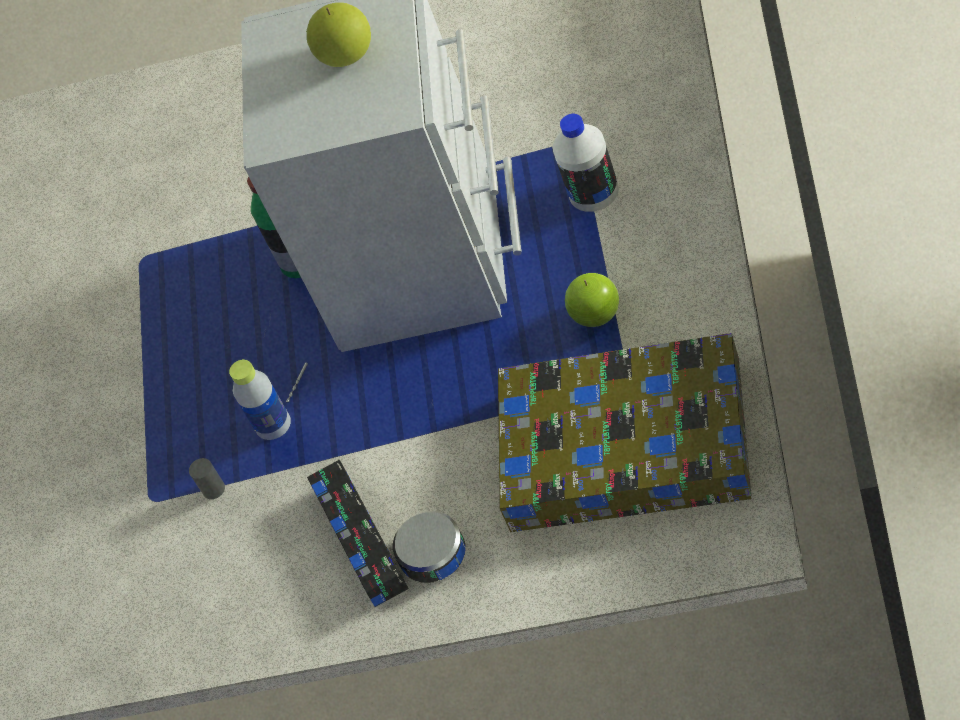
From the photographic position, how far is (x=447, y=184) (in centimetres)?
269.4

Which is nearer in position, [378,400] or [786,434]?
[378,400]

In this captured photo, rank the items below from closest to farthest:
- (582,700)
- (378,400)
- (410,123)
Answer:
(410,123) → (378,400) → (582,700)

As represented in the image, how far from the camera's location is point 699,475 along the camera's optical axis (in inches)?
103.23

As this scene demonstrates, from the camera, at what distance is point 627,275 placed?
2.893 m

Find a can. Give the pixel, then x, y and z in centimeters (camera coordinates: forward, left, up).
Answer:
(429, 547), at (268.6, 6.1, -22.6)

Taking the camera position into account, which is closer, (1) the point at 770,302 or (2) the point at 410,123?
(2) the point at 410,123

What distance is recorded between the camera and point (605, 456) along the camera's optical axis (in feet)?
8.762

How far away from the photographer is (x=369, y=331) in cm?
290.8

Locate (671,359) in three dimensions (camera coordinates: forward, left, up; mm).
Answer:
(2728, -235, 1)

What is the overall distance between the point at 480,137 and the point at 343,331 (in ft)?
1.245

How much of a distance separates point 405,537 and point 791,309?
128.9 cm

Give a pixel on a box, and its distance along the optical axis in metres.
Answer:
(357, 533), 2.721 metres

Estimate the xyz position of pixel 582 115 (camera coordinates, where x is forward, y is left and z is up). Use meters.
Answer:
(3.073, -0.142, 0.338)

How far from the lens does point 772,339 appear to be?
3.765 meters

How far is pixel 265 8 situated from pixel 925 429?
5.643ft

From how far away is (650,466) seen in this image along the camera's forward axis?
264.7 centimetres

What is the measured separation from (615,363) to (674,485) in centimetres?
19.7

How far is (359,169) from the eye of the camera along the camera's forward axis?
265.5 centimetres
